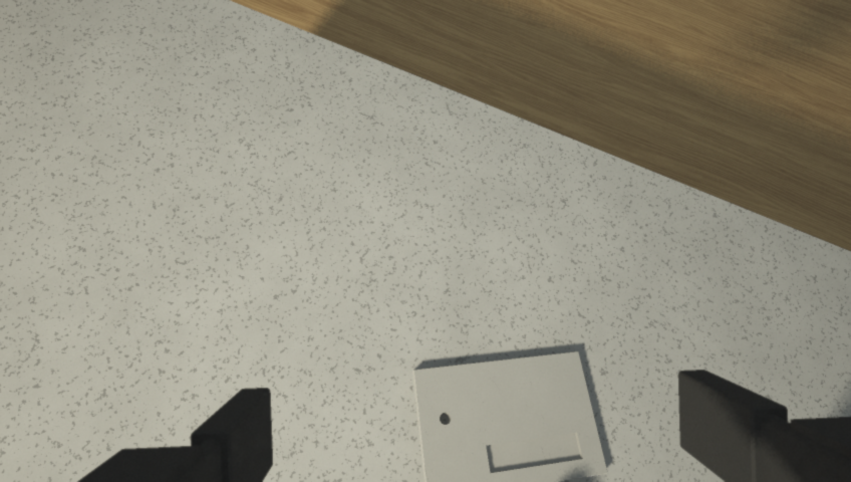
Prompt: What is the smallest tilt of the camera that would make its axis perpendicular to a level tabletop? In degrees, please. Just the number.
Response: 24

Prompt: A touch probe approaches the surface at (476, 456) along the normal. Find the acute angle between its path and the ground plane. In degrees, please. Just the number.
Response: 90

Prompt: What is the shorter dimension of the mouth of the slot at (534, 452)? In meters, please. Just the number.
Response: 0.02

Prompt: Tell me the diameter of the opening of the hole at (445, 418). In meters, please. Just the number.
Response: 0.01

